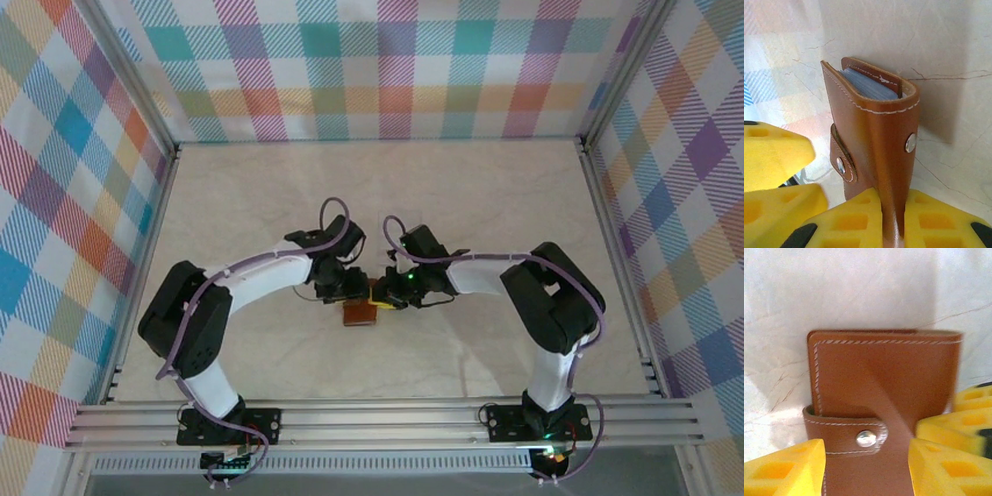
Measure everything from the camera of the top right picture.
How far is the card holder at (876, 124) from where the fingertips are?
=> 0.048 meters
